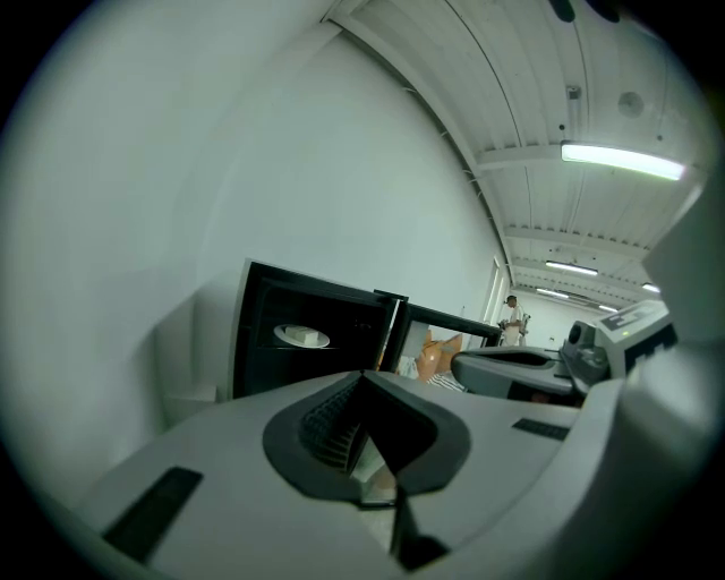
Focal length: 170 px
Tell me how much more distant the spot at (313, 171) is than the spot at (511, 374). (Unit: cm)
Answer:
58
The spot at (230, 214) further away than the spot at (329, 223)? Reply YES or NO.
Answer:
NO
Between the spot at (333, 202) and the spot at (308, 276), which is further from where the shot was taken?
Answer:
spot at (333, 202)
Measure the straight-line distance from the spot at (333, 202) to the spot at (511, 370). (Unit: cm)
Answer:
87
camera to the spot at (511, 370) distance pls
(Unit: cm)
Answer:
10
